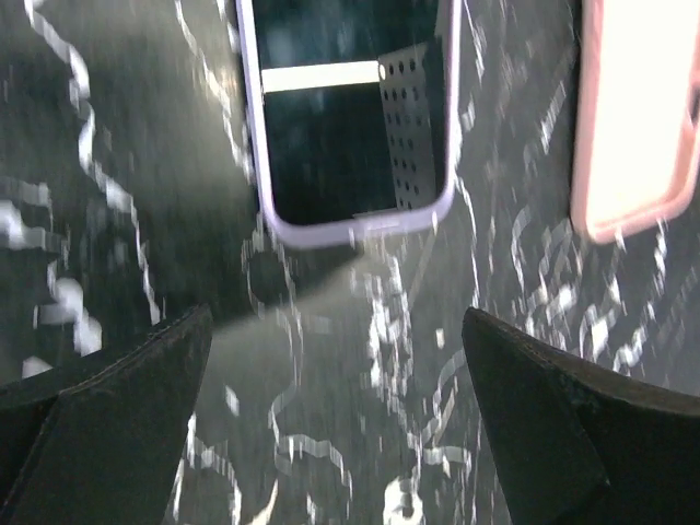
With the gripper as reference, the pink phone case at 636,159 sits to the right.
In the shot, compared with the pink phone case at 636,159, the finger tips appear lower.
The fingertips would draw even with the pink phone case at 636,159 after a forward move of 10.2 cm.
